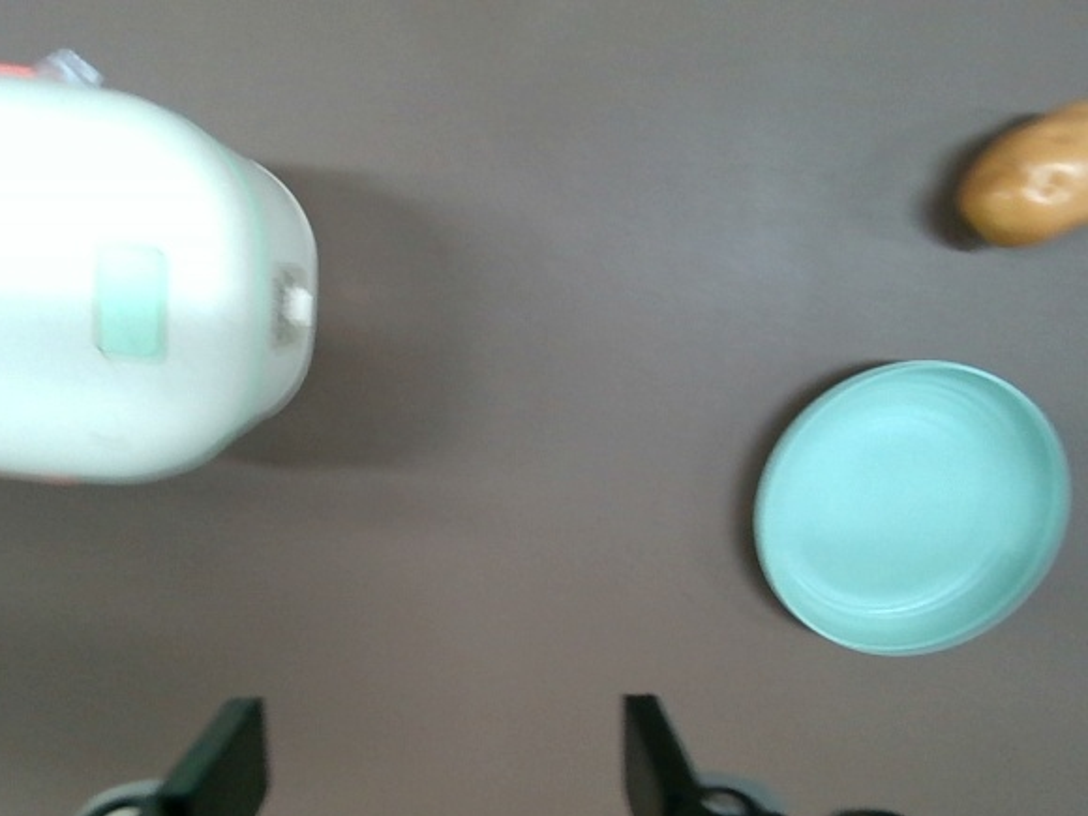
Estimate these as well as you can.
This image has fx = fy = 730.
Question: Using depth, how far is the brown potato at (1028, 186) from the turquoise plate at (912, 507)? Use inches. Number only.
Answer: 8.0

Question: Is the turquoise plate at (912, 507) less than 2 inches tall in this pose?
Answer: Yep

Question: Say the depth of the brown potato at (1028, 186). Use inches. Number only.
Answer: 15.8

